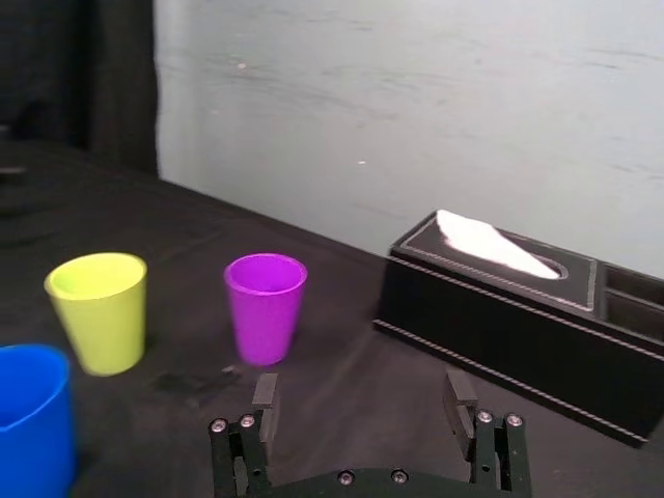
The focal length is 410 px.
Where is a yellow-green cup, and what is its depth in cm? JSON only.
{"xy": [100, 329], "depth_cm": 29.5}
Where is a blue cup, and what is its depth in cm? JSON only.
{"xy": [37, 459], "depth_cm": 21.0}
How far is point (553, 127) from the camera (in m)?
0.612
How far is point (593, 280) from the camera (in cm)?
35.7
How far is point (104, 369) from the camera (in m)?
0.320
